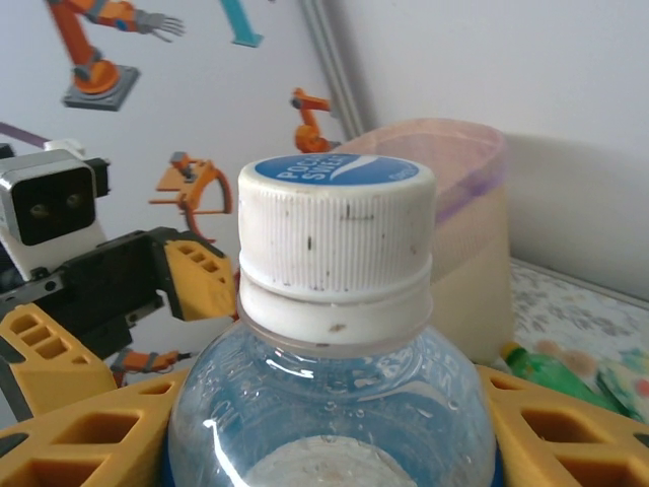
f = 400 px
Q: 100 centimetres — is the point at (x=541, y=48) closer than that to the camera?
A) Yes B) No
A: A)
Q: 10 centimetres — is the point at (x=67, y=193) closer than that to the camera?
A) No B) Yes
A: A)
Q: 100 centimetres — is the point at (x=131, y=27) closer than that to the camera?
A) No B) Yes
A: B)
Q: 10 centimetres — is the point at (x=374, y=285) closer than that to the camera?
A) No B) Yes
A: B)
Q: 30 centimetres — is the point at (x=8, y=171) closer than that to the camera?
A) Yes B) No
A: A)
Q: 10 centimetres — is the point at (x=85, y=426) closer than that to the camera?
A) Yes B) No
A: A)
